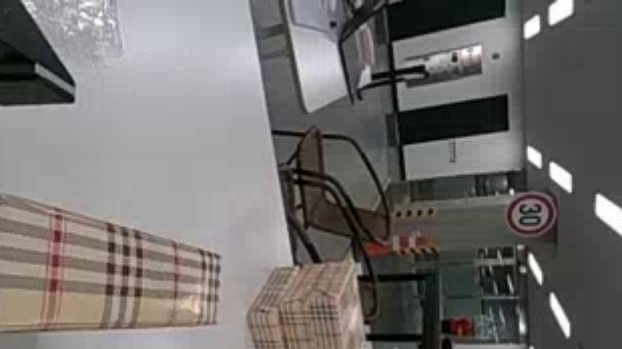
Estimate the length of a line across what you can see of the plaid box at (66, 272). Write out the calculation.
True size: about 2.9 cm
Edges: (66, 211), (66, 329)
Apparent size = 329 - 211 = 118 px
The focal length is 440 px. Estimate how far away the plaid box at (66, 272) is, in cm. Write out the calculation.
Depth = focal length * true size / apparent size = 440 * 2.9 / 118 = 10.8 cm
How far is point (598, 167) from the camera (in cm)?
469.0
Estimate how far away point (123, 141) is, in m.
0.29
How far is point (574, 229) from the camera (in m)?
5.57
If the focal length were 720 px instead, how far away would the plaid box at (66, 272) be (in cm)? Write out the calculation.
Depth = focal length * true size / apparent size = 720 * 2.9 / 118 = 17.7 cm
